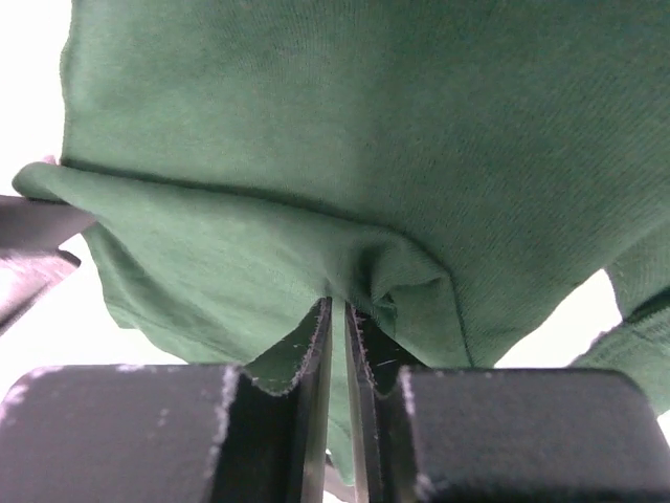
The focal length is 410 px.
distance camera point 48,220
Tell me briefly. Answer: About 191 mm from the camera.
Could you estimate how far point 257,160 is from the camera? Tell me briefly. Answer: Estimated at 149 mm.
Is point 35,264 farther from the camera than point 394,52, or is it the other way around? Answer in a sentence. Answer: Point 35,264 is more distant.
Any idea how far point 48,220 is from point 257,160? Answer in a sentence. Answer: That's roughly 115 mm.
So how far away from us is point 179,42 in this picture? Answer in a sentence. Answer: It's roughly 128 mm from the lens.
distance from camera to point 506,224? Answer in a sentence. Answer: Point 506,224 sits about 112 mm away.
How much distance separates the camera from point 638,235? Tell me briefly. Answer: About 99 mm from the camera.
